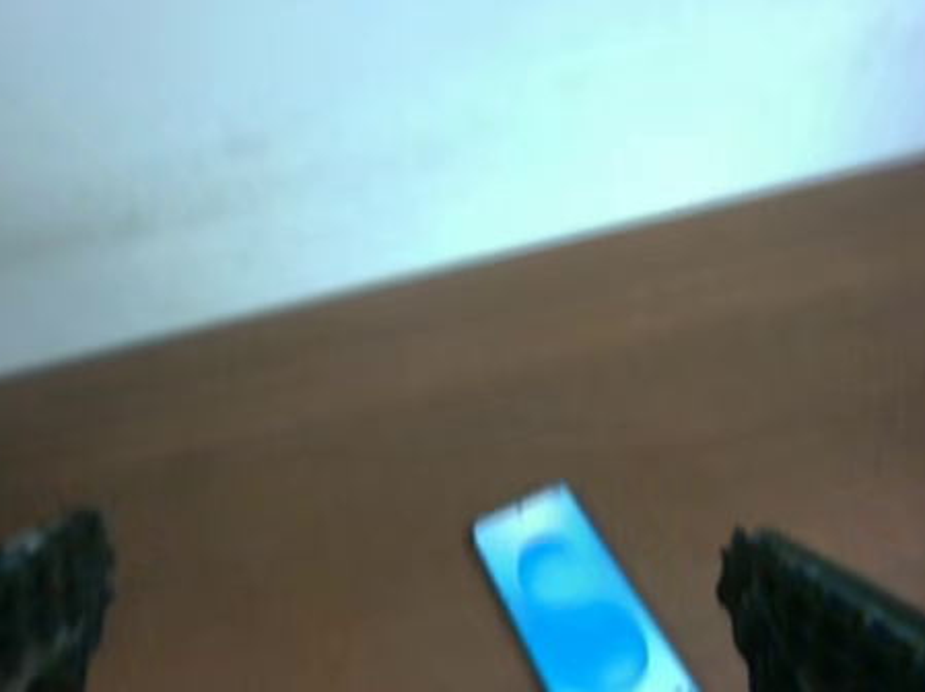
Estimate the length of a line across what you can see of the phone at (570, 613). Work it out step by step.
Real size: about 7.4 cm
Opposite edges: (524, 642), (626, 581)
Apparent size = sqrt((626 - 524)^2 + (642 - 581)^2) = 119 px
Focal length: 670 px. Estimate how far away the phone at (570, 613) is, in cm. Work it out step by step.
Depth = focal length * real size / apparent size = 670 * 7.4 / 119 = 41.7 cm
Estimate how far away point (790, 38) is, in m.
0.562
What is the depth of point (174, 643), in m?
0.432
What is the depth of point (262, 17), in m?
0.477
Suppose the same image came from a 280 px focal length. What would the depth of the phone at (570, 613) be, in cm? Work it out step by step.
Depth = focal length * real size / apparent size = 280 * 7.4 / 119 = 17.4 cm
